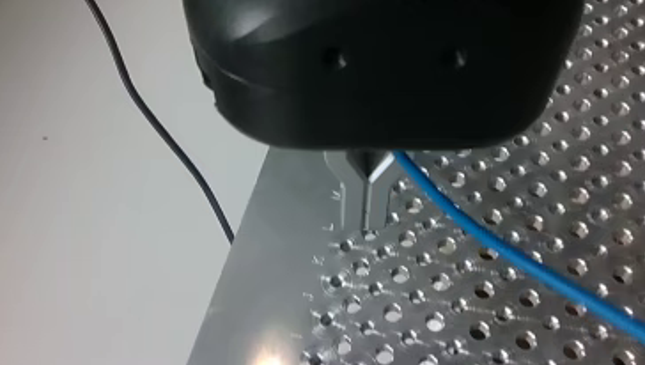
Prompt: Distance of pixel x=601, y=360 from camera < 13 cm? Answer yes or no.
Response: No.

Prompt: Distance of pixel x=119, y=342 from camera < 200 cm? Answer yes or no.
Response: Yes.

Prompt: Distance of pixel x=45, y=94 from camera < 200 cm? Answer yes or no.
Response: Yes.

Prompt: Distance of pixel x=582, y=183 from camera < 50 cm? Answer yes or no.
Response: Yes.

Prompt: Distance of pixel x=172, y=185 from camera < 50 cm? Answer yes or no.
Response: No.

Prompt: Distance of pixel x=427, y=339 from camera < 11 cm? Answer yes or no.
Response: No.

